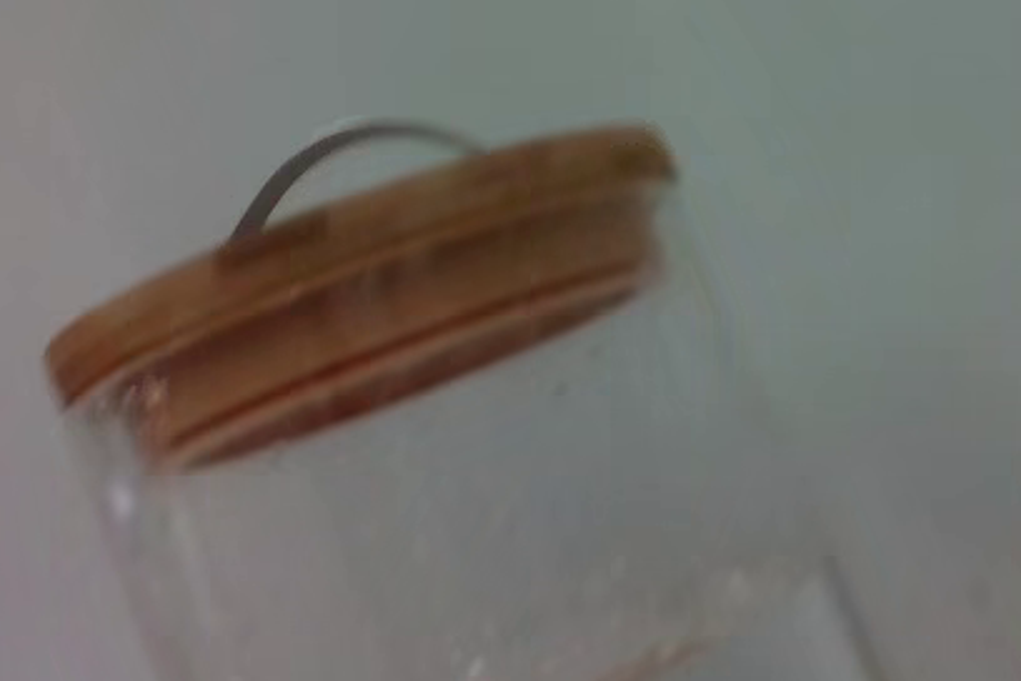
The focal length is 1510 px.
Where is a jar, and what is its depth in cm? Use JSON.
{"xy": [431, 451], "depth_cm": 31.4}
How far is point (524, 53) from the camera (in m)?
0.410
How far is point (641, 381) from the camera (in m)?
0.357
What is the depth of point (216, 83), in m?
0.397
